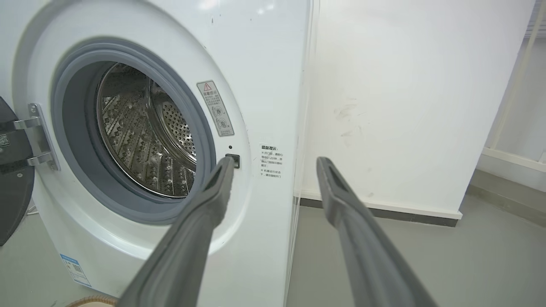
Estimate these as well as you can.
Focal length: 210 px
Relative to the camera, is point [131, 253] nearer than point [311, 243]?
Yes
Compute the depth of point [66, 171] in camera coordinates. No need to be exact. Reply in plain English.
In this image, the depth of point [66, 171] is roughly 17 in.
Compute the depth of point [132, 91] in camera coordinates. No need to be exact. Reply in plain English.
Point [132, 91] is at a depth of 25 in.
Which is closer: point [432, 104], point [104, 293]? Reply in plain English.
Depth-wise, of point [432, 104] and point [104, 293], the nearer is point [104, 293].
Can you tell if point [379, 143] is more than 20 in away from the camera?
Yes
